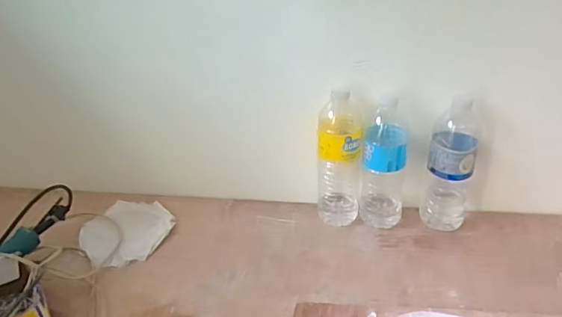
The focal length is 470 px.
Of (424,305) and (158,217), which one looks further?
(158,217)

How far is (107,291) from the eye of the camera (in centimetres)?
74.1

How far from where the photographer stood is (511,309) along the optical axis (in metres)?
0.68

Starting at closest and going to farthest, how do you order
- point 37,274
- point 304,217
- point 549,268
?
point 37,274 → point 549,268 → point 304,217

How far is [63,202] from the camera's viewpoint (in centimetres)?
83.0

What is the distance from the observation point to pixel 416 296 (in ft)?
2.33

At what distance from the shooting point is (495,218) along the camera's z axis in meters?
0.86

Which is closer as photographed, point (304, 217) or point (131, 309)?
point (131, 309)

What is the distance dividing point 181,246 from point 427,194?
17.71 inches

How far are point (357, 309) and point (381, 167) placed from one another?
0.23 meters

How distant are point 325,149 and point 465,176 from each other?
238 millimetres

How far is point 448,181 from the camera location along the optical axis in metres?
0.80

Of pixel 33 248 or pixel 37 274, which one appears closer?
pixel 37 274

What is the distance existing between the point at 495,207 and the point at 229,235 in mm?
493

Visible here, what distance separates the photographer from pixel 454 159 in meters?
0.76

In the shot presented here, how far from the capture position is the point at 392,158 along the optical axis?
0.77 meters

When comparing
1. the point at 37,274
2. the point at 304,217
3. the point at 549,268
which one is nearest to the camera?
the point at 37,274

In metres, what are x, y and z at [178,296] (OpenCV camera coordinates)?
(-0.160, 0.215, 0.726)

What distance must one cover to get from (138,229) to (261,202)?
0.778 feet

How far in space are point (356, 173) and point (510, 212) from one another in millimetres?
298

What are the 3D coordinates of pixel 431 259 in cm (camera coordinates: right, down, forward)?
(25.0, 16.8, 77.5)

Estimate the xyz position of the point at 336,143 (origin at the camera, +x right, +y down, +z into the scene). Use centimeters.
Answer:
(9.3, -2.5, 77.6)

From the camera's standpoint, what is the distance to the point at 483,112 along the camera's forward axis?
785mm
